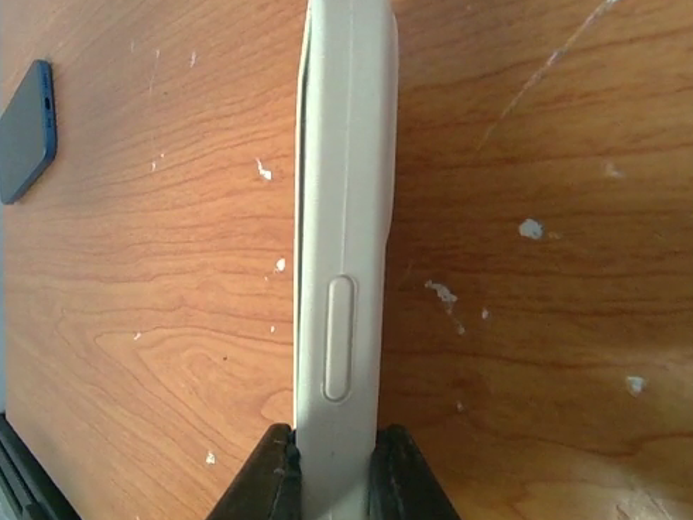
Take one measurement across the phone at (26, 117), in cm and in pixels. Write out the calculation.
Physical size ≈ 8.8 cm
Edge pixels: (26, 74), (26, 191)
Size in pixels = 191 - 74 = 117 px
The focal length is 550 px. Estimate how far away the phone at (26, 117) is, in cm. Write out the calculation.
Depth = focal length · physical size / size in pixels = 550 · 8.8 / 117 = 41.4 cm
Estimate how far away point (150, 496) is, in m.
0.26
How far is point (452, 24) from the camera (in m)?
0.12
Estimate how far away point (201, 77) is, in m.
0.21
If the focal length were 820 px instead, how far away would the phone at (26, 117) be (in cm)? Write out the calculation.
Depth = focal length · physical size / size in pixels = 820 · 8.8 / 117 = 61.7 cm
